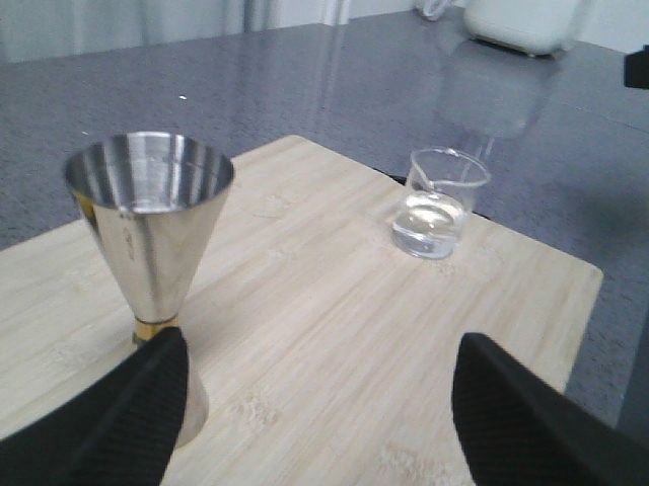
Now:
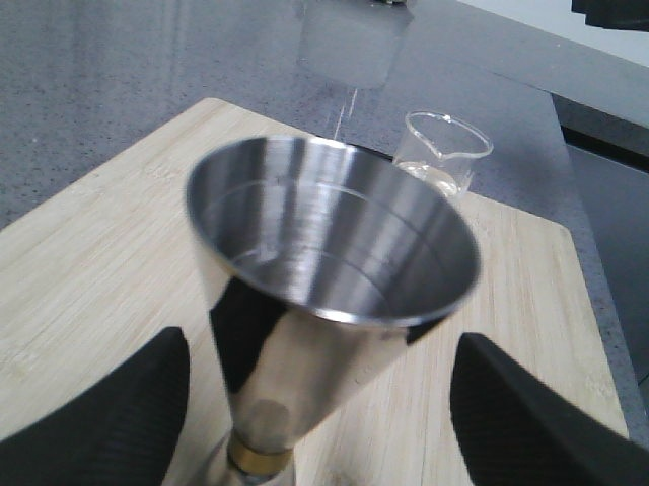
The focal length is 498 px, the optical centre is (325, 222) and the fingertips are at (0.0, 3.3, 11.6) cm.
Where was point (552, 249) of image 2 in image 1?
[568, 285]
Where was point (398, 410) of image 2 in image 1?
[324, 369]
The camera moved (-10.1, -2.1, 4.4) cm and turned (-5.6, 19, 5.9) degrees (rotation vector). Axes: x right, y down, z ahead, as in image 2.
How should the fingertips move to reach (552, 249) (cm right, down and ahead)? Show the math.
Same point in image 1: (568, 285)
Lens distortion: small
Corrected for the turn = (568, 285) rotated by (5.6, -19, -5.9) degrees = (388, 217)
Shift in x = 388 - 552 = -164 px
Pixels from centre = 388 - 325 = 63 px
Depth = (focal length × move right - pixels from centre × move ahead) / shift = (498 × (-10.1) - 63 × 4.4) / (-164) = (-5029.8 - 277.2) / (-164) = -5307 / (-164) = 32.4 cm
Right of the camera ≈ 14.6 cm
Down from the camera ≈ 1.7 cm
Offset = (right, down, depth) - fingertips = (14.6, 1.7, 32.4) - (0.0, 3.3, 11.6) = (14.6, -1.6, 20.8) cm
Is that point where the fingertips would close? no
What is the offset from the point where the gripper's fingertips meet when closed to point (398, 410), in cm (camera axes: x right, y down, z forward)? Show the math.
Same point in image 1: (324, 369)
Lens distortion: small
Corrected for the turn = (324, 369) rotated by (5.6, -19, -5.9) degrees = (168, 331)
Shift in x = 168 - 398 = -230 px
Pixels from centre = 168 - 325 = -157 px
Depth = (focal length × move right - pixels from centre × move ahead) / shift = (498 × (-10.1) - (-157) × 4.4) / (-230) = (-5029.8 - (-690.8)) / (-230) = -4339 / (-230) = 18.9 cm
Right of the camera = (x - centre x) × depth / focal length = (398 - 325) × 18.9 / 498 = 2.8 cm
Down from the camera = (y - centre y) × depth / focal length = (410 - 222) × 18.9 / 498 = 7.1 cm
Offset = (right, down, depth) - fingertips = (2.8, 7.1, 18.9) - (0.0, 3.3, 11.6) = (2.8, 3.8, 7.3) cm
Is that point where the fingertips would close? no
